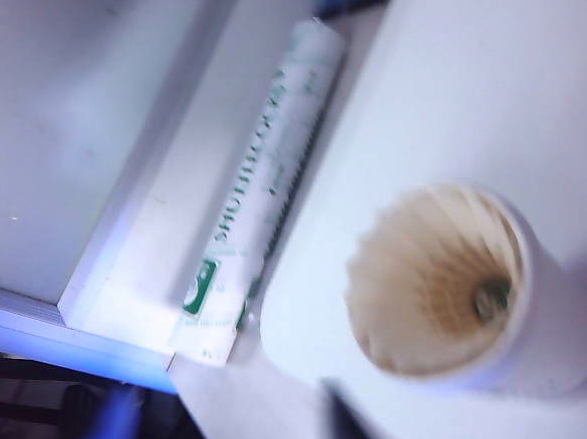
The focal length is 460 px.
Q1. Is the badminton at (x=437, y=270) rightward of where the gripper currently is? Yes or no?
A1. Yes.

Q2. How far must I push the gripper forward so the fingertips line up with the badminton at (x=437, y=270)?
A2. Around 0.087 metres forward.

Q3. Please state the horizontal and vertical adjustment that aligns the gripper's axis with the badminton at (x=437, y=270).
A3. It's 0.076 metres right and 0.039 metres down in the gripper's frame.

